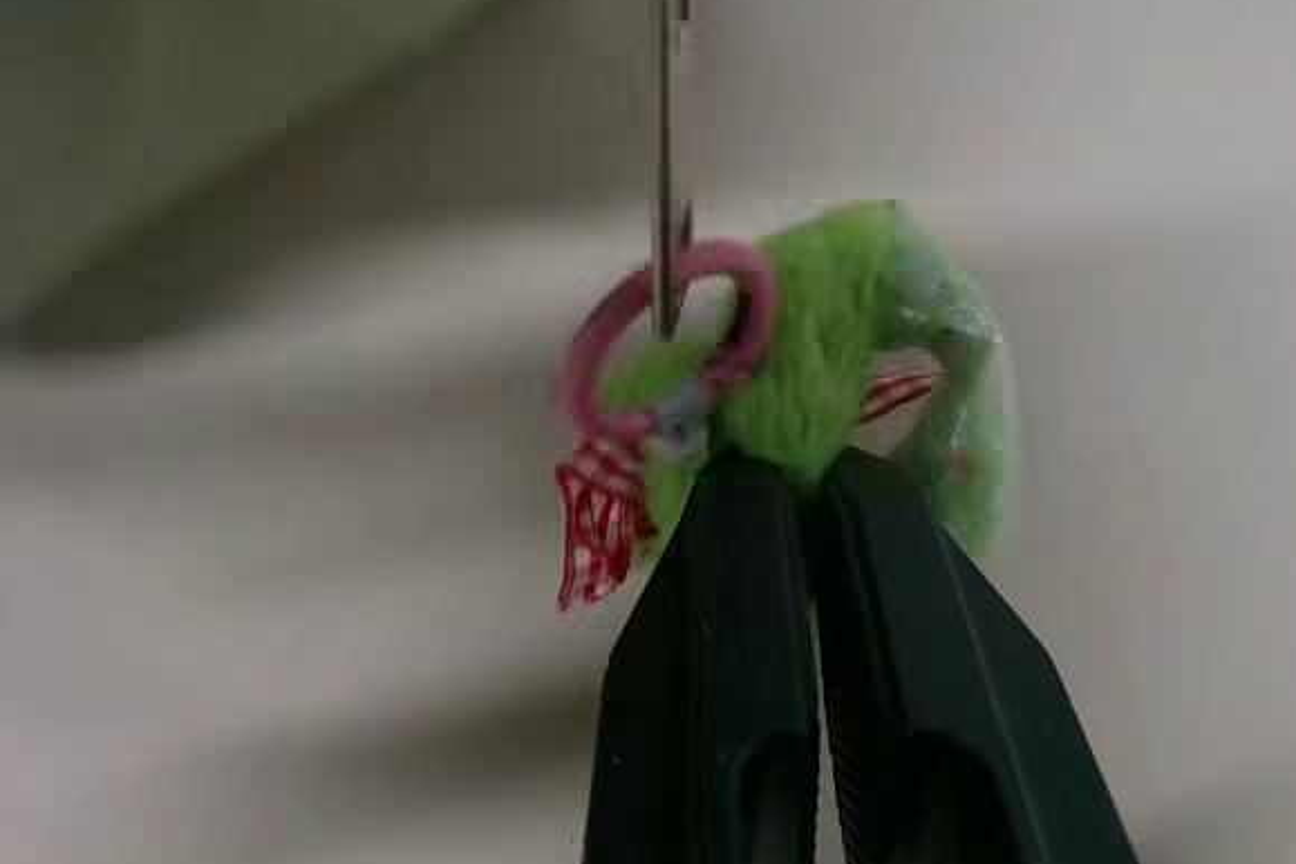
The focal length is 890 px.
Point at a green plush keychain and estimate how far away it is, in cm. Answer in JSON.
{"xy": [867, 301], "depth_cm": 8.7}
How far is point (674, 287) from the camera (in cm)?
8.8
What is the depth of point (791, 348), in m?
0.084
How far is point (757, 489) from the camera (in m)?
0.078
